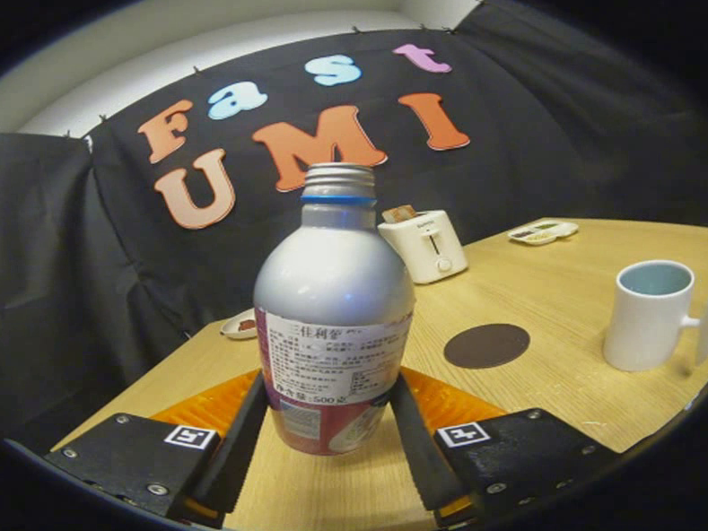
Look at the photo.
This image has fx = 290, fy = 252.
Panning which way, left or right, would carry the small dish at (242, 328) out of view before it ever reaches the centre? right
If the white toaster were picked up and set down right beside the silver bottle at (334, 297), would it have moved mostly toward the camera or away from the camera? toward the camera
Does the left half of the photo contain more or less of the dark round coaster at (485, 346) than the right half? less
